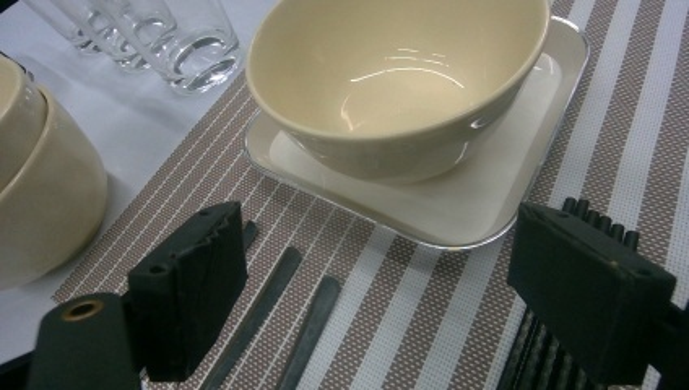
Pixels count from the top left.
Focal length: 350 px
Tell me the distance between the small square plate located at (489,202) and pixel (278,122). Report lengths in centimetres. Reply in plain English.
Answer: Going straight from the small square plate located at (489,202) to pixel (278,122) covers 10.5 cm.
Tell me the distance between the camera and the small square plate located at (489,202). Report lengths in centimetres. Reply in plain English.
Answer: The z-distance from the camera to the small square plate located at (489,202) is 16.7 cm.
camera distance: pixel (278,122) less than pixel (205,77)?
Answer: yep
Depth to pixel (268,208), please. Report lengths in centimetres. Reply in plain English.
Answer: The scene depth at pixel (268,208) is 19.5 cm.
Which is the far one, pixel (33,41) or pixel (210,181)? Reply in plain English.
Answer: As for pixel (33,41) and pixel (210,181), the farther away is pixel (33,41).
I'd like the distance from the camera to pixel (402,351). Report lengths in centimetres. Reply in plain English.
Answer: Seen from the camera, pixel (402,351) lies at a depth of 14.4 cm.
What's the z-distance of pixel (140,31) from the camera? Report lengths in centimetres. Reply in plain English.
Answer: Measured from the camera, pixel (140,31) is 21.7 cm away.
